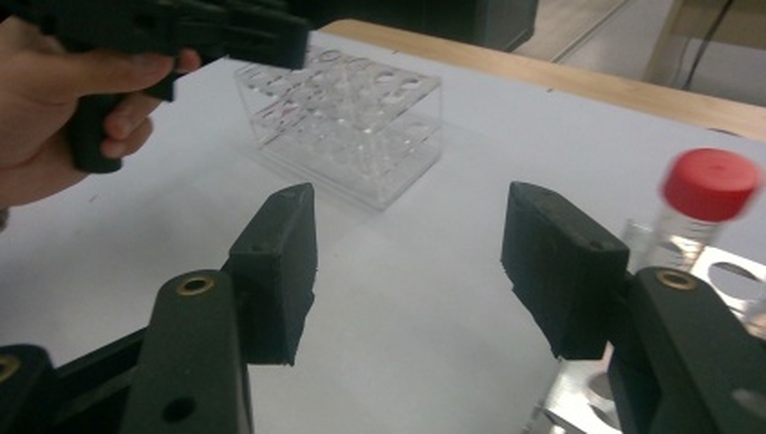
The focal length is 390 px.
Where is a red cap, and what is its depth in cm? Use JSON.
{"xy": [714, 178], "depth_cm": 10.7}
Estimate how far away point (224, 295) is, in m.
0.067
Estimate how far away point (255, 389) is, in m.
0.211
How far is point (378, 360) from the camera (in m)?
0.217
